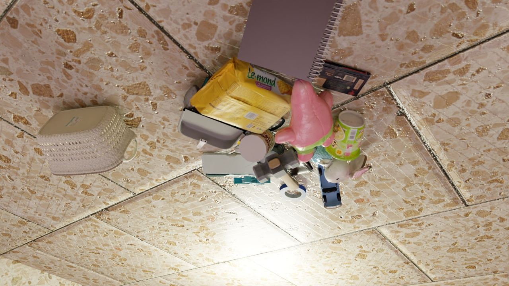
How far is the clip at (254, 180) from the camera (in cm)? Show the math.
Edges: (233, 180), (270, 180)
Physical size ≈ 11.9 cm
Size in pixels = 270 − 233 = 37 px
Focal length ≈ 360 px
Depth = focal length × physical size ÷ size in pixels = 360 × 11.9 ÷ 37 = 115.8 cm
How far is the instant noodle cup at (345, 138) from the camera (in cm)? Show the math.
Edges: (356, 111), (338, 159)
Physical size ≈ 13.7 cm
Size in pixels = √((356 − 338)² + (159 − 111)²) = 51 px
Depth = focal length × physical size ÷ size in pixels = 360 × 13.7 ÷ 51 = 96.7 cm
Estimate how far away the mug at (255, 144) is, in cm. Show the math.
Edges: (268, 130), (244, 159)
Physical size ≈ 10.1 cm
Size in pixels = √((268 − 244)² + (159 − 130)²) = 38 px
Depth = focal length × physical size ÷ size in pixels = 360 × 10.1 ÷ 38 = 95.7 cm
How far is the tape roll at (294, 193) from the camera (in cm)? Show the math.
Edges: (279, 192), (306, 193)
Physical size ≈ 9.3 cm
Size in pixels = √((306 − 279)² + (193 − 192)²) = 27 px
Depth = focal length × physical size ÷ size in pixels = 360 × 9.3 ÷ 27 = 124.0 cm
